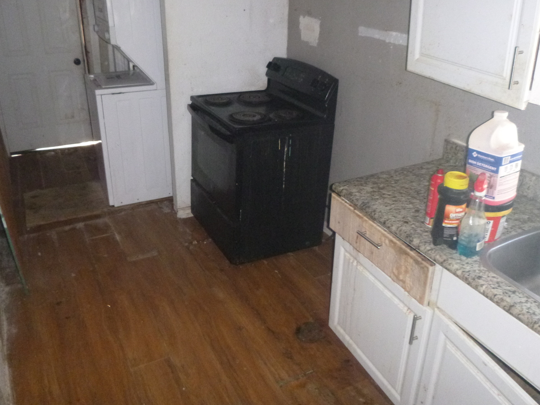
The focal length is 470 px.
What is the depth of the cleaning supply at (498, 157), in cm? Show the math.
Opposite edges: (501, 110), (486, 204)
Actual size ≈ 30.7 cm
Size in pixels = √((501 − 486)² + (204 − 110)²) = 95 px
Distance = focal length × actual size ÷ size in pixels = 470 × 30.7 ÷ 95 = 151.9 cm
